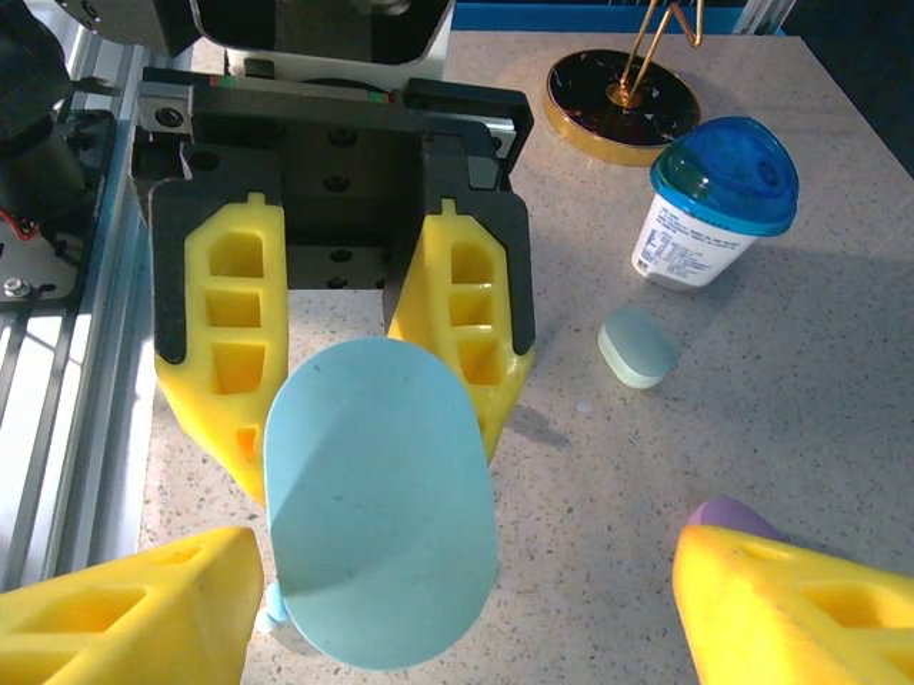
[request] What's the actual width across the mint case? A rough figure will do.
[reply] 47 mm wide.
